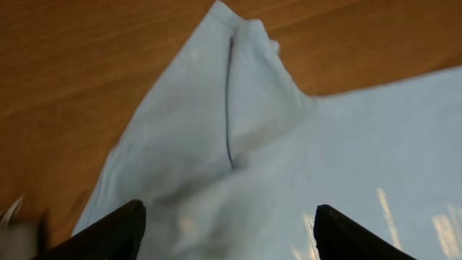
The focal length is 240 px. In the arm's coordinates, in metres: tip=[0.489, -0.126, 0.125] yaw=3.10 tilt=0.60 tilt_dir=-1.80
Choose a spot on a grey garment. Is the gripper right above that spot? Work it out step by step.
Grey garment: at (356, 151)
Where the gripper would land: (213, 183)
Error right in the picture ≈ 0.151 m
Error up in the picture ≈ 0.033 m
Picture right, in the arm's axes = (cos(yaw), sin(yaw)) = (cos(3.10), sin(3.10)) = (-0.999, 0.042)
Picture up, in the arm's axes = (-sin(yaw), cos(yaw)) = (-0.042, -0.999)
Move = error right · picture right + error up · picture up = 0.151 · (-0.999, 0.042) + 0.033 · (-0.042, -0.999) = (-0.152, -0.027) m
Target = tip + move = (0.489, -0.126) + (-0.152, -0.027) = (0.337, -0.153) m
Distance to move = √((-0.152)² + (-0.027)²) = 0.154 m
Lined up (within 0.02 m)? 0.154 ≥ 0.02, so no
